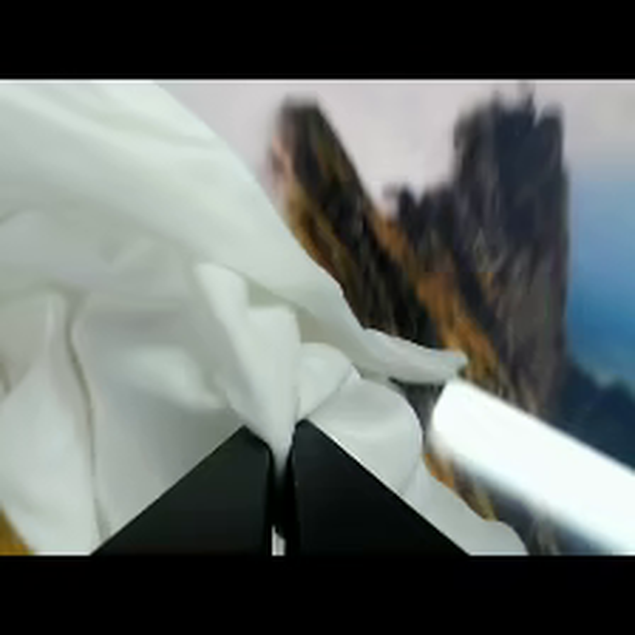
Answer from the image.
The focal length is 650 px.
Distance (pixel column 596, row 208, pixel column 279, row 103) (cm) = 37.2
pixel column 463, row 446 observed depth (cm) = 57.0
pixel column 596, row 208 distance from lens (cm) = 65.3
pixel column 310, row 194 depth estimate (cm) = 71.0
